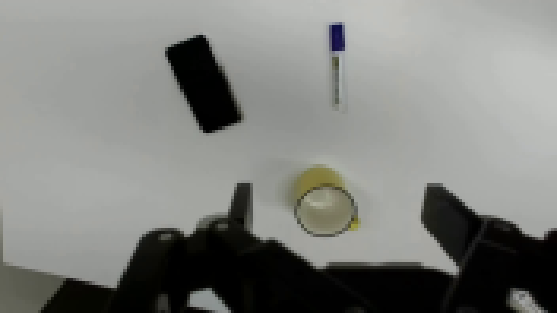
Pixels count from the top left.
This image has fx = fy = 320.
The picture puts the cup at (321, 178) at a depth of 521 mm.
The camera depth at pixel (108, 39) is 490 mm.
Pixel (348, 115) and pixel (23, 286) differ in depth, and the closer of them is pixel (348, 115).
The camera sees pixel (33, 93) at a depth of 525 mm.
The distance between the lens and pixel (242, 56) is 499 mm.
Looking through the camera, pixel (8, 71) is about 512 mm away.
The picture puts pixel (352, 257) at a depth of 656 mm.
